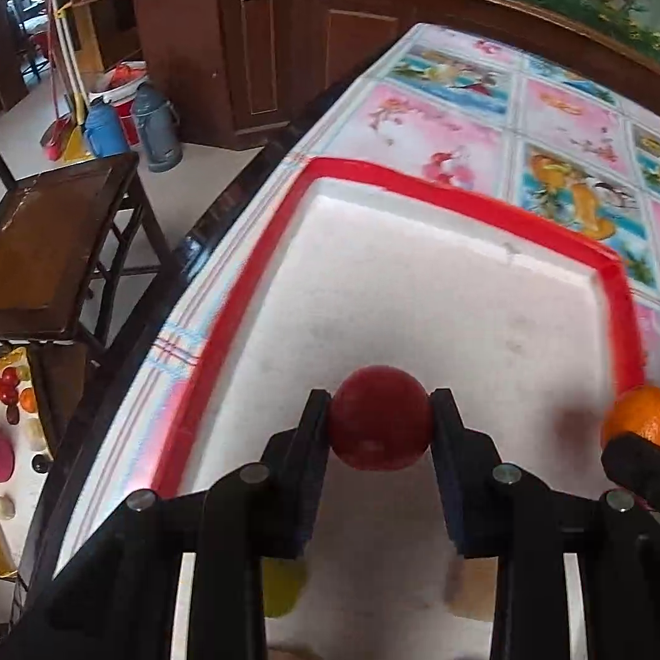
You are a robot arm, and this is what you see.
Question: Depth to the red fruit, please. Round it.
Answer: around 4 inches

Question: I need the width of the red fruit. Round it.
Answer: around 1 inch

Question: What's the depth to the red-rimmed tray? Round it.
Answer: around 8 inches

